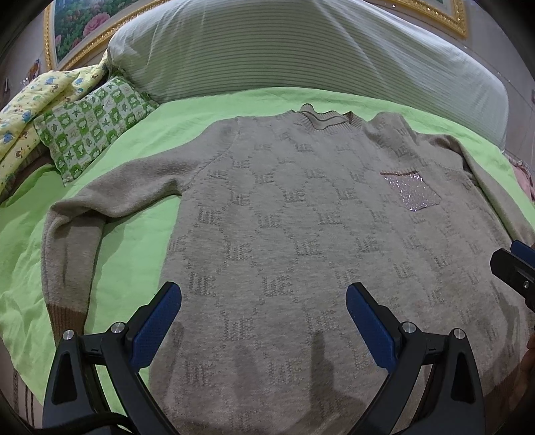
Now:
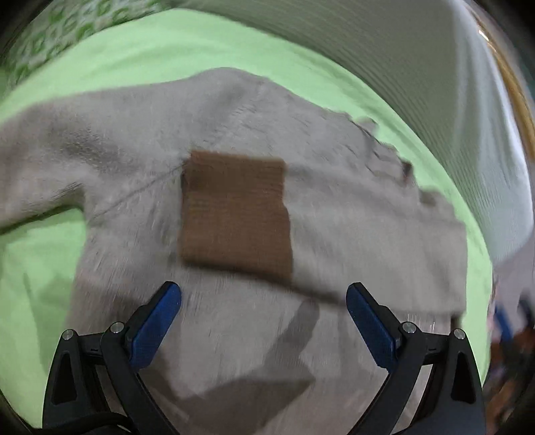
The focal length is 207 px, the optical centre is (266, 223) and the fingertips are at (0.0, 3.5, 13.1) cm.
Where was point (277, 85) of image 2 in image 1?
[245, 117]
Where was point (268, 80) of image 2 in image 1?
[240, 117]
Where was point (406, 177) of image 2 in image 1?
[350, 120]
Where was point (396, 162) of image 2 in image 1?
[337, 116]
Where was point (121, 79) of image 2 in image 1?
[165, 148]
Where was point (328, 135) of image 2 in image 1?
[285, 125]
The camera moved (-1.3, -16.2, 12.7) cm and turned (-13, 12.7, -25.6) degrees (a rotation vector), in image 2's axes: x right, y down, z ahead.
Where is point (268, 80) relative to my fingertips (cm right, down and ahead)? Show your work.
Match in image 1: (240, 117)
Lens distortion: too large to triangulate
Estimated depth ≈ 23.9 cm
Right of the camera ≈ 0.1 cm
Down from the camera ≈ -20.1 cm
From the fingertips = (right, down, depth) − fingertips = (0.1, -20.1, 23.9) − (0.0, 3.5, 13.1) = (0.1, -23.6, 10.8) cm
Would the fingertips close on that exact spot? no
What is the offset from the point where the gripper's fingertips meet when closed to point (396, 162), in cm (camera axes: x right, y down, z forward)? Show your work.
Match in image 1: (337, 116)
Lens distortion: large, but it has little effect on this depth
With the camera's turn undone = (337, 116) rotated by (13, -12.7, 25.6) degrees = (347, 97)
Disparity in y = 97 − 162 = -65 px
Pixels from centre = 97 − 223 = -126 px
Depth = (focal length × move down − pixels from centre × move ahead) / disparity = (207 × (-16.2) − (-126) × 12.7) / (-65) = (-3353.4 − (-1600.2)) / (-65) = -1753.2 / (-65) = 27.0 cm
Right of the camera ≈ 20.5 cm
Down from the camera ≈ -9.7 cm
From the fingertips = (right, down, depth) − fingertips = (20.5, -9.7, 27.0) − (0.0, 3.5, 13.1) = (20.5, -13.2, 13.9) cm
Would the fingertips close on that exact spot? no
